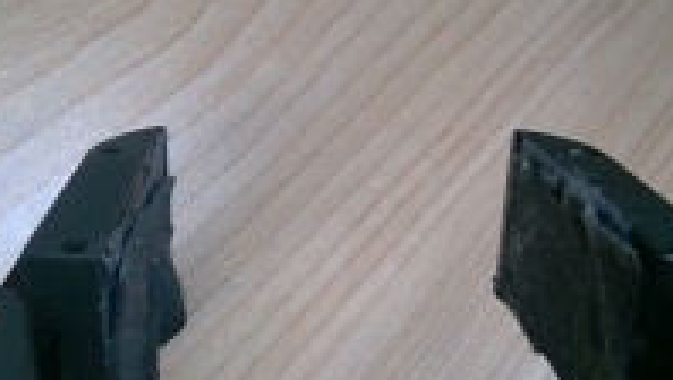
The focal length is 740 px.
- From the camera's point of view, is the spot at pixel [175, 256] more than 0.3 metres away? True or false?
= False.
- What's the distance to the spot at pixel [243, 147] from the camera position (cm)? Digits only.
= 15.1
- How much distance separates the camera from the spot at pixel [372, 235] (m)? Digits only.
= 0.156
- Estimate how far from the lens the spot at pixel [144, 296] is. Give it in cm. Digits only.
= 8.9
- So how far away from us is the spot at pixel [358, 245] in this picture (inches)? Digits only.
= 6.0
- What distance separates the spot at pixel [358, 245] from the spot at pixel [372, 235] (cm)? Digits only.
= 0.4
